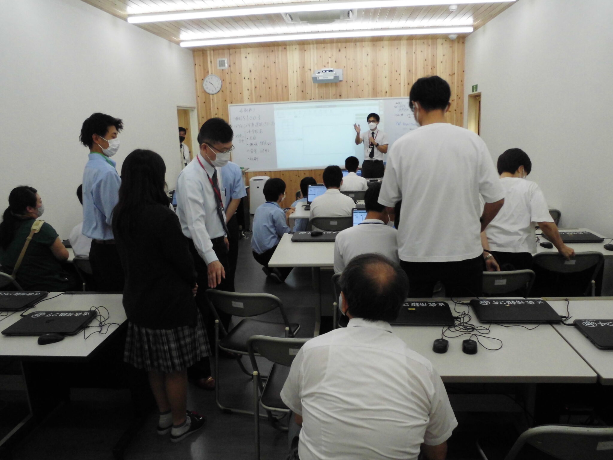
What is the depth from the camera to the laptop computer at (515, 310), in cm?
222.6
